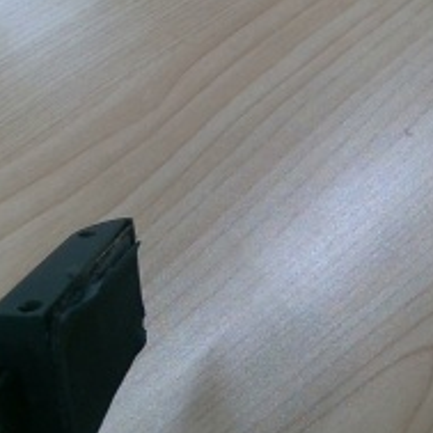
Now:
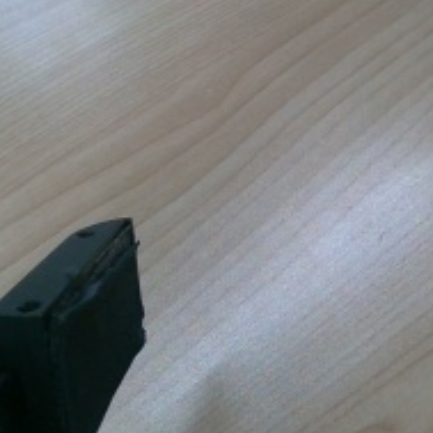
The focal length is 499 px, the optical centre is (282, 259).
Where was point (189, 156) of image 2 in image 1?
[124, 164]
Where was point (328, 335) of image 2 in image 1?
[272, 356]
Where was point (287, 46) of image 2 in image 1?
[232, 40]
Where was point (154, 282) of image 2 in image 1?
hidden
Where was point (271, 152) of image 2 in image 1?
[213, 156]
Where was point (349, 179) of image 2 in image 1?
[296, 183]
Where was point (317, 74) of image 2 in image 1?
[263, 69]
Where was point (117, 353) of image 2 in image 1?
on the gripper
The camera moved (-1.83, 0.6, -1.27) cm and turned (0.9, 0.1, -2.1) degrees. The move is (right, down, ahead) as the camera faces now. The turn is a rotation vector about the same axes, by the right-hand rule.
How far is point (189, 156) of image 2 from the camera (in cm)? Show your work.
Match in image 1: (124, 164)
Lens distortion: small
With the camera's turn undone = (124, 164) rotated by (-0.9, -0.1, 2.1) degrees = (127, 166)
Parallax in x = 127 - 189 = -62 px
Pixels from centre = 127 - 282 = -155 px
Depth = (focal length * move right - pixels from centre * move ahead) / parallax = (499 * (-1.83) - (-155) * (-1.27)) / (-62) = (-913.17 - 196.85) / (-62) = -1110.02 / (-62) = 17.9 cm
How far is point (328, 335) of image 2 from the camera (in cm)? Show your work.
Match in image 1: (272, 356)
Lens distortion: small
With the camera's turn undone = (272, 356) rotated by (-0.9, -0.1, 2.1) degrees = (267, 364)
Parallax in x = 267 - 328 = -61 px
Pixels from centre = 267 - 282 = -15 px
Depth = (focal length * move right - pixels from centre * move ahead) / parallax = (499 * (-1.83) - (-15) * (-1.27)) / (-61) = (-913.17 - 19.05) / (-61) = -932.22 / (-61) = 15.3 cm
